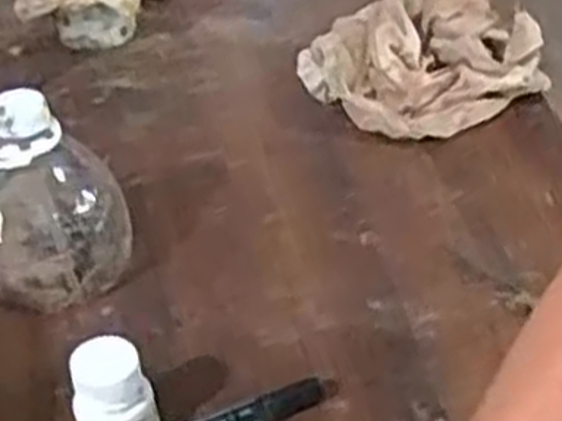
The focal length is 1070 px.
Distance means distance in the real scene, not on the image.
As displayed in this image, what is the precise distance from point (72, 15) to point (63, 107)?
0.09 metres

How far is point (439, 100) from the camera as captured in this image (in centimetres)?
75.8

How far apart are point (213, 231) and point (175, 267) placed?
41mm

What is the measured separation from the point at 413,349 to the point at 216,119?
27.8 centimetres

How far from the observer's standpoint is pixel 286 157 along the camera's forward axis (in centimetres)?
75.1

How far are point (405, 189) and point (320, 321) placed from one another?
0.14 m

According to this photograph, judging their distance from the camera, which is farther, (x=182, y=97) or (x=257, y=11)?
(x=257, y=11)

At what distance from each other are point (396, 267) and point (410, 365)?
87 millimetres

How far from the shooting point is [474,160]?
0.74 meters

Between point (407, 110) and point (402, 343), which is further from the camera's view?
point (407, 110)

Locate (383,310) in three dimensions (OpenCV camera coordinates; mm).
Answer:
(59, 58, 615)

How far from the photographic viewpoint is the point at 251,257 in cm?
66.5

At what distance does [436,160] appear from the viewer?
0.73 m

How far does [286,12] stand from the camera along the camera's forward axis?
35.30 inches

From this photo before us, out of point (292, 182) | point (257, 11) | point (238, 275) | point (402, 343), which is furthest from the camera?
point (257, 11)

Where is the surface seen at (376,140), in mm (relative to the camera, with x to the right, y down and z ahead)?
(68, -50, 763)

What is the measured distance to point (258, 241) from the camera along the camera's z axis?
67.5cm

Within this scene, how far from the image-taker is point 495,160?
73.1 centimetres

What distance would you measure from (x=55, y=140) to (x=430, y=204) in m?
0.24

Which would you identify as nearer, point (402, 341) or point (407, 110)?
point (402, 341)

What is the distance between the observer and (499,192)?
69.7cm

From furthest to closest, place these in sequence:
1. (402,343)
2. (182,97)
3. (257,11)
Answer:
(257,11)
(182,97)
(402,343)

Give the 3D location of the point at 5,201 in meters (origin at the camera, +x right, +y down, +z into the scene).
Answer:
(-0.155, -0.005, 0.612)
